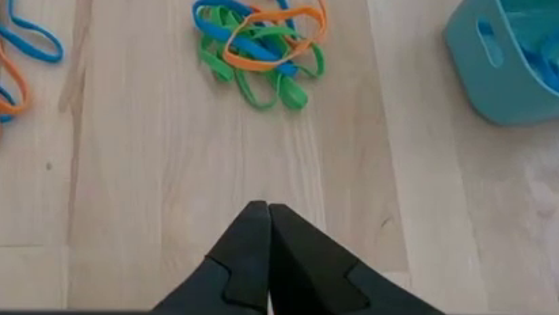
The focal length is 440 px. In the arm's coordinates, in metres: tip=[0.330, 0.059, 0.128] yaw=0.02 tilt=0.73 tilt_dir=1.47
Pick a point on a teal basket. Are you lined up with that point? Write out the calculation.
Teal basket: pixel (524, 6)
Spot straight below the gripper: (224, 269)
Offset right in the picture ≈ 0.220 m
Offset up in the picture ≈ 0.187 m
Picture right, in the arm's axes = (cos(yaw), sin(yaw)) = (cos(0.02), sin(0.02)) = (1.000, 0.020)
Picture up, in the arm's axes = (-sin(yaw), cos(yaw)) = (-0.020, 1.000)
Move = offset right · picture right + offset up · picture up = 0.220 · (1.000, 0.020) + 0.187 · (-0.020, 1.000) = (0.216, 0.191) m
Target = tip + move = (0.330, 0.059) + (0.216, 0.191) = (0.546, 0.250) m
Length of the move = √(0.216² + 0.191²) = 0.288 m
Lined up (within 0.02 m)? 0.288 ≥ 0.02, so no
